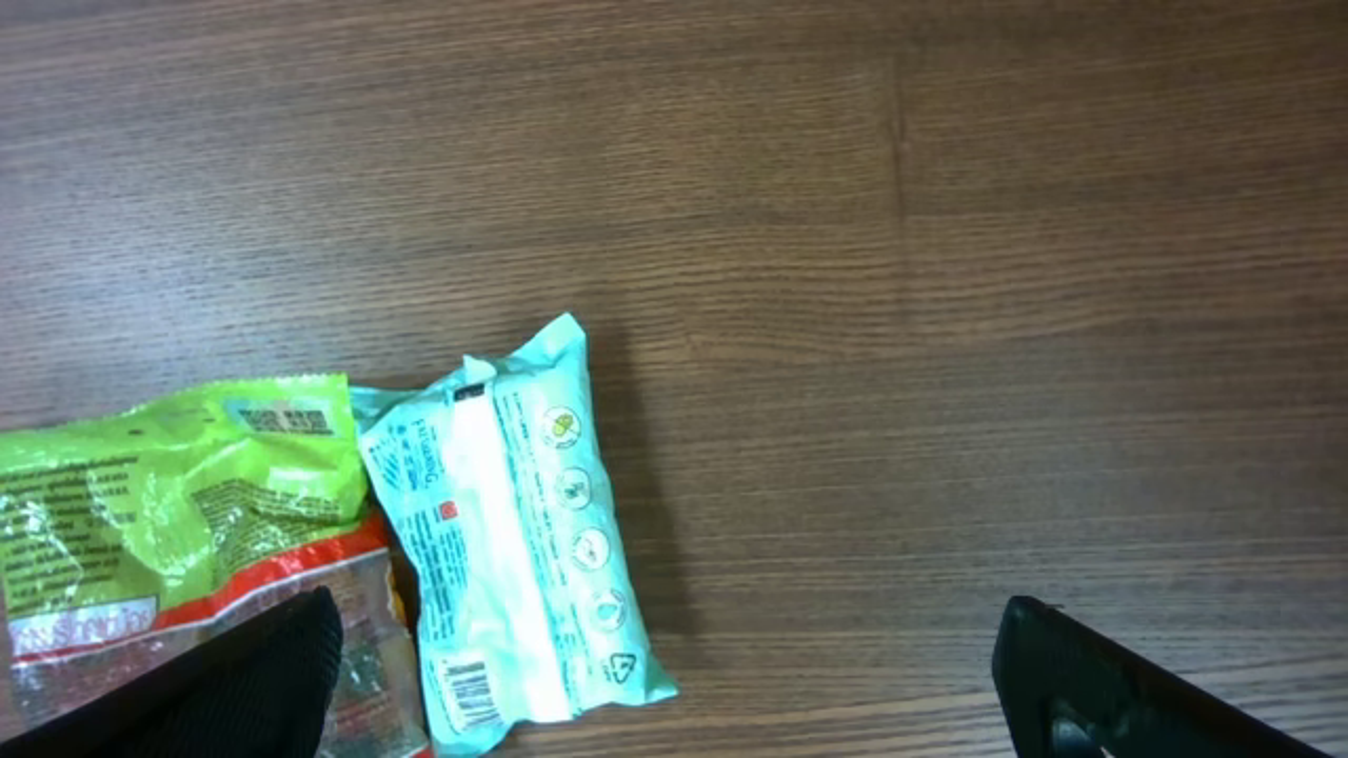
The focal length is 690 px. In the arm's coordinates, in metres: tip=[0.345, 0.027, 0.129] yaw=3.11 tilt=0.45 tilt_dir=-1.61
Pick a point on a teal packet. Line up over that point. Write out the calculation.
Teal packet: at (517, 550)
Where the gripper would land: (669, 489)
Offset right in the picture ≈ -0.046 m
Offset up in the picture ≈ -0.014 m
Picture right, in the arm's axes = (cos(yaw), sin(yaw)) = (cos(3.11), sin(3.11)) = (-1.000, 0.032)
Picture up, in the arm's axes = (-sin(yaw), cos(yaw)) = (-0.032, -1.000)
Move = offset right · picture right + offset up · picture up = -0.046 · (-1.000, 0.032) + (-0.014) · (-0.032, -1.000) = (0.046, 0.013) m
New position = tip + move = (0.345, 0.027) + (0.046, 0.013) = (0.391, 0.040) m
Distance to move = √(0.046² + 0.013²) = 0.048 m
Lined up before moving (within 0.02 m)? 0.048 ≥ 0.02, so no
